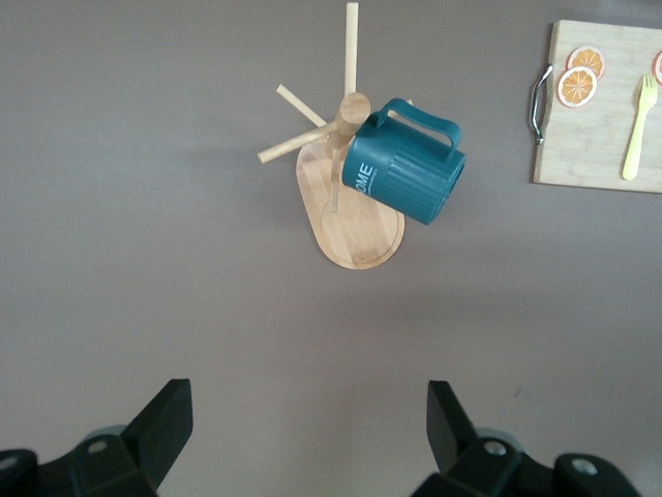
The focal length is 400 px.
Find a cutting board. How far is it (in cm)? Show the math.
Position in the image: (582, 150)
Edges: (597, 188), (612, 25)
Apparent span = √((612 − 597)² + (188 − 25)²) = 164 px
Actual span ≈ 23.9 cm
Distance from the camera = focal length × actual span / apparent span = 400 × 23.9 / 164 = 58.3 cm
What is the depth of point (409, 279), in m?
0.636
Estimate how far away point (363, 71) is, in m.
0.589
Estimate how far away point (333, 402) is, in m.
0.654
